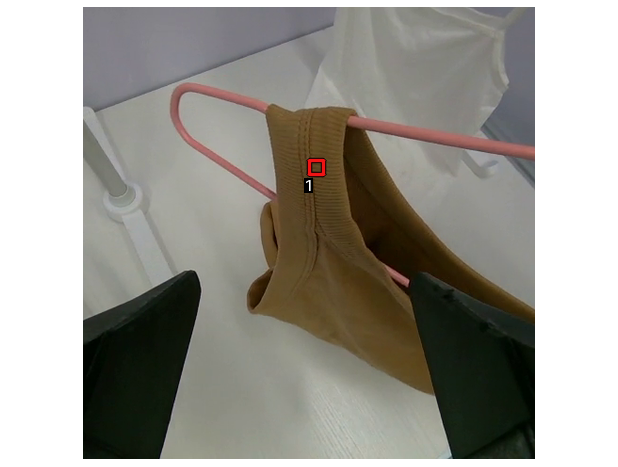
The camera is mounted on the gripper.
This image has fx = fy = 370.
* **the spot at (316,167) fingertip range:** 5 centimeters
